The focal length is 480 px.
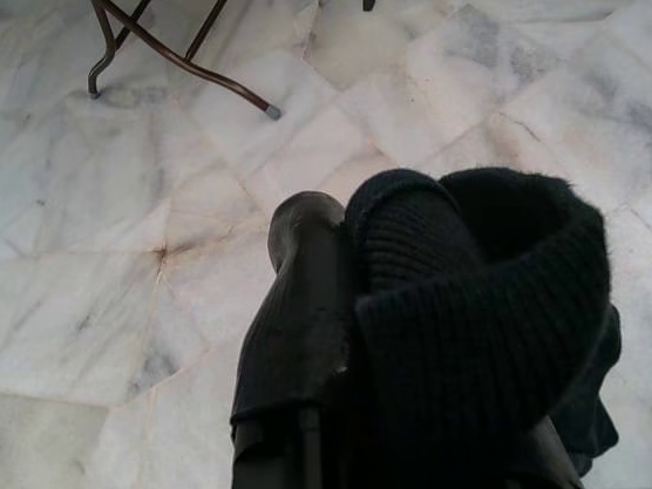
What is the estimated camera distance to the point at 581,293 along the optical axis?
75 millimetres

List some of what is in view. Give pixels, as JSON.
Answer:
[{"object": "black cloth", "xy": [483, 313]}]

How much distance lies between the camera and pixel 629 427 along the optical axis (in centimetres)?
58.4

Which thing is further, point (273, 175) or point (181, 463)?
point (273, 175)

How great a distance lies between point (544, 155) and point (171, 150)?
0.757m

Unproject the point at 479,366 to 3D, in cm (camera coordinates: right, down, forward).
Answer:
(2.3, 1.9, 7.1)

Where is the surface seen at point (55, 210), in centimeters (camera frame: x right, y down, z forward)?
(-62.8, -7.8, 111.1)

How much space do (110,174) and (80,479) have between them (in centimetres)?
63.4

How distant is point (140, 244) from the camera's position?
38.51 inches

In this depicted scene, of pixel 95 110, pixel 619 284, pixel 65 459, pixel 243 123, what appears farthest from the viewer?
pixel 95 110

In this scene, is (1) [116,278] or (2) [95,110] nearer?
(1) [116,278]

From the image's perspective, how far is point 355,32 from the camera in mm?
1019

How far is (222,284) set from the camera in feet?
2.859

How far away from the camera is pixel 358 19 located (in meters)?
1.031

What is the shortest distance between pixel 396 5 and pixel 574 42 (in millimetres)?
368

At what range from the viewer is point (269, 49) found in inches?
42.74

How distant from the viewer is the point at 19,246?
1.103 m

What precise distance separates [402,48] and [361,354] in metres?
0.988
